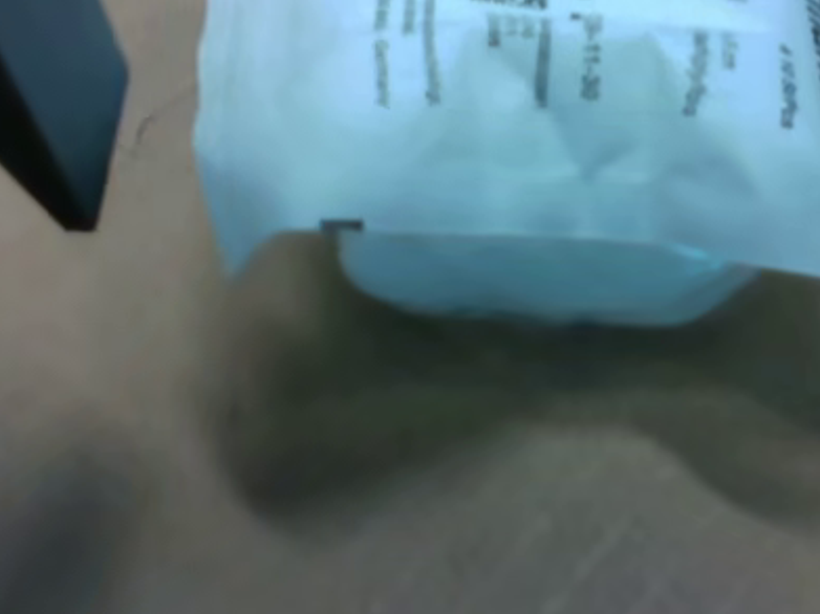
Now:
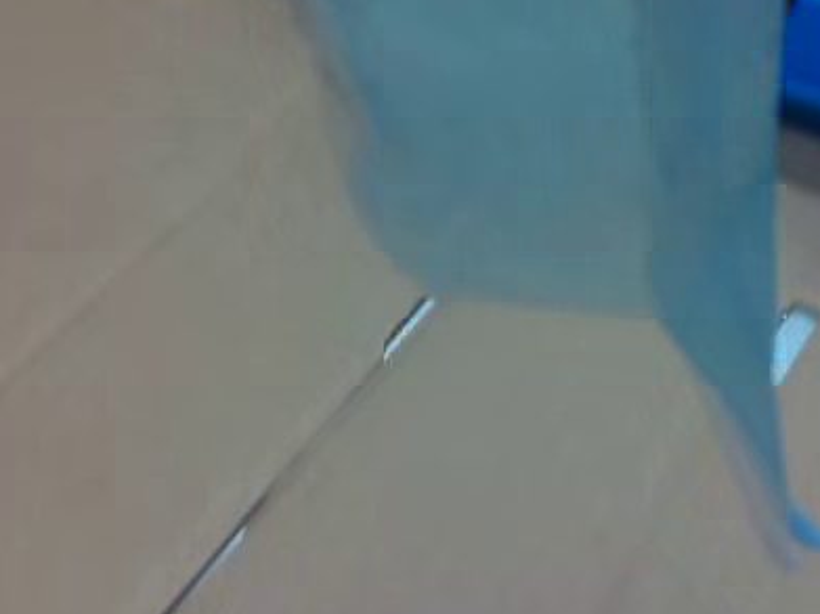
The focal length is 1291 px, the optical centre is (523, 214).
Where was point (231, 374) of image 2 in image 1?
out of view
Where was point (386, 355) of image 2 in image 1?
out of view
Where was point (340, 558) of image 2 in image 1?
out of view
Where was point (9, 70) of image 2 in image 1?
out of view
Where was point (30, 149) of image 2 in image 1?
out of view
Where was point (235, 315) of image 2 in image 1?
out of view
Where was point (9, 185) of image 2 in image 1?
out of view
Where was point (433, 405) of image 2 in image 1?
out of view
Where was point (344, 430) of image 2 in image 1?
out of view
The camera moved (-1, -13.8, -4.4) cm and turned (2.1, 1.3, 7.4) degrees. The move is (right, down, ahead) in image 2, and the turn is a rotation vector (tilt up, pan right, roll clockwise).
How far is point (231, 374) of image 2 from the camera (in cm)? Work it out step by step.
In image 1: out of view, so can't triangulate
Depth ≈ 31.3 cm
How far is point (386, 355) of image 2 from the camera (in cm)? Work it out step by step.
In image 1: out of view, so can't triangulate
Depth ≈ 31.6 cm
